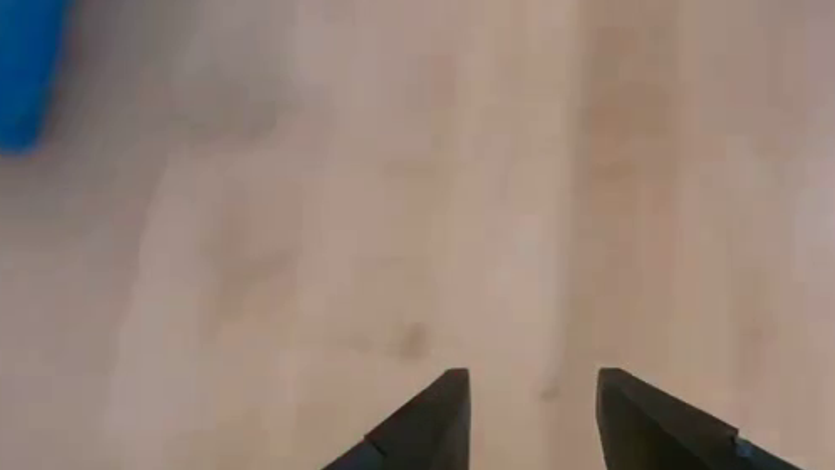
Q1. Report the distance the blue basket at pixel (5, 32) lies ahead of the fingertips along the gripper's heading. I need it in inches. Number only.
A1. 2.1

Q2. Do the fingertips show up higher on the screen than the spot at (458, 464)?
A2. yes

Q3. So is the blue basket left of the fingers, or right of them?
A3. left

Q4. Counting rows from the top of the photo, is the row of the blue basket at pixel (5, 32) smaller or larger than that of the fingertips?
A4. smaller

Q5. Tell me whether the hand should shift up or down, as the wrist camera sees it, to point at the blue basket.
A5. up

